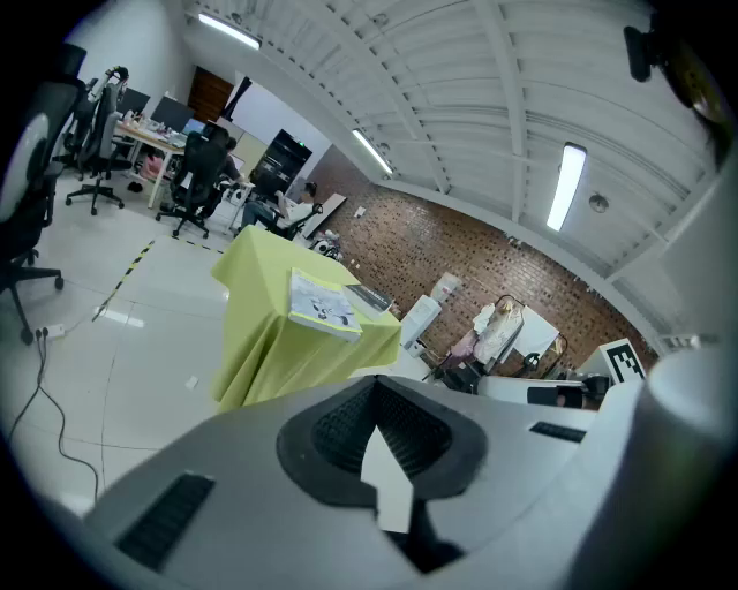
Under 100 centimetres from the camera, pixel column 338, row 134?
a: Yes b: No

b

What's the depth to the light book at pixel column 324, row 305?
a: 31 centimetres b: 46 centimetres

b

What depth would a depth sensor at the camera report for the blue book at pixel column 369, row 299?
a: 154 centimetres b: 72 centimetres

b

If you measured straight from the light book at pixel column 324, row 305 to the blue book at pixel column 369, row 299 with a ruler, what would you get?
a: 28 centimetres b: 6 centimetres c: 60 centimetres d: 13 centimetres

a

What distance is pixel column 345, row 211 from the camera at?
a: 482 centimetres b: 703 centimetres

a

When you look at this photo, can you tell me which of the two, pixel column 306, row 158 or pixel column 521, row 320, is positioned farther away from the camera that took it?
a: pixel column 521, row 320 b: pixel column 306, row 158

b

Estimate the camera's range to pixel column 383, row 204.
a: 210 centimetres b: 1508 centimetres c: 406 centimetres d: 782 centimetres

c

